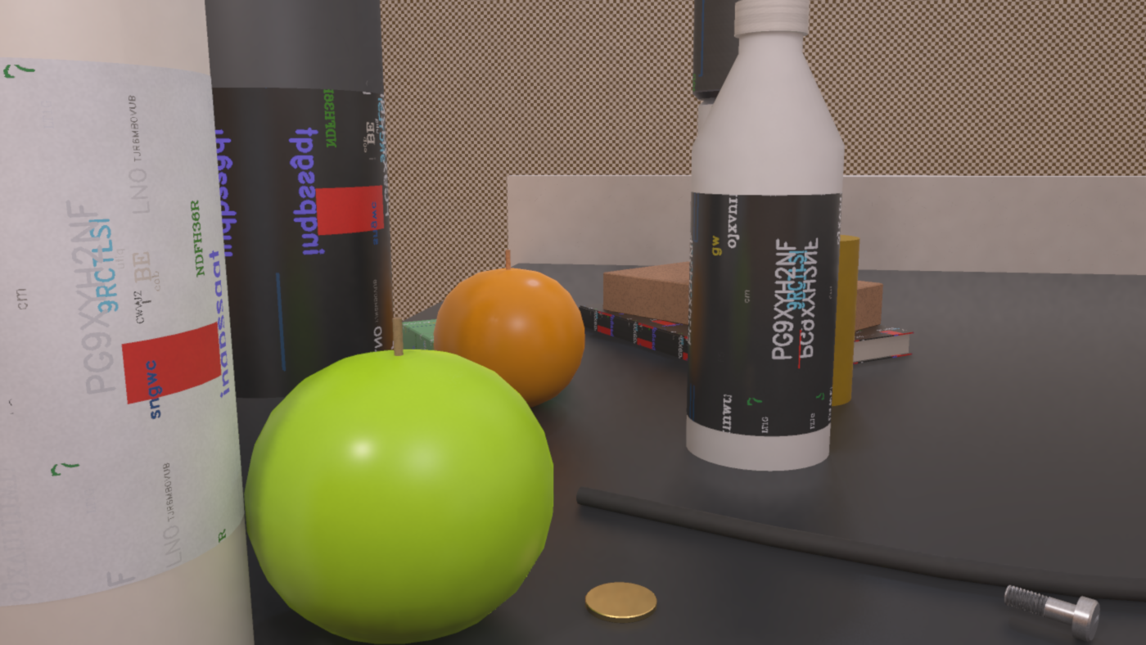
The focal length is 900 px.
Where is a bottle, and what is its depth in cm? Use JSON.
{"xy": [764, 254], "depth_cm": 36.1}
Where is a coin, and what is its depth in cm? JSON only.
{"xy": [620, 602], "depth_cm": 26.4}
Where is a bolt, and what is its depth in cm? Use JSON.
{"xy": [1058, 611], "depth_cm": 24.9}
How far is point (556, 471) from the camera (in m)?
0.38
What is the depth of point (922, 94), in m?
2.56
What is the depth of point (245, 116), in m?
0.33
